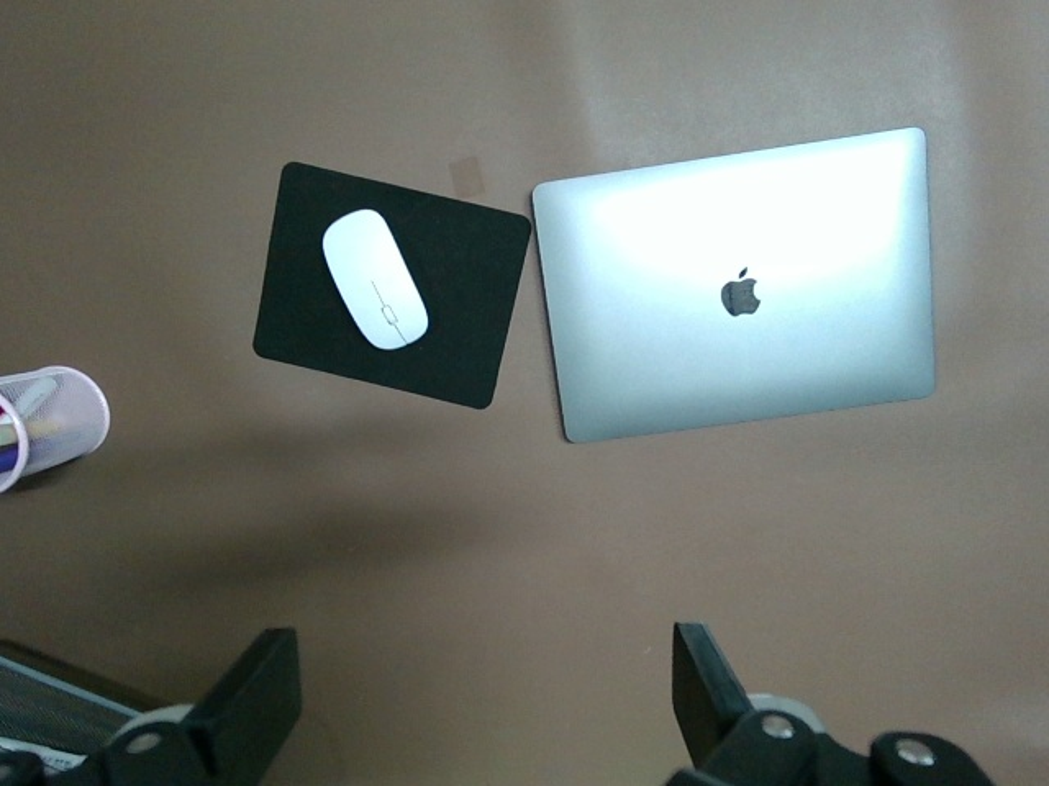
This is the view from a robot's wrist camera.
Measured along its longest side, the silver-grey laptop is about 30.0 centimeters.
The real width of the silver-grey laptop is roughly 20.8 centimeters.
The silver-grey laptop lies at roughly 49.9 centimeters from the camera.
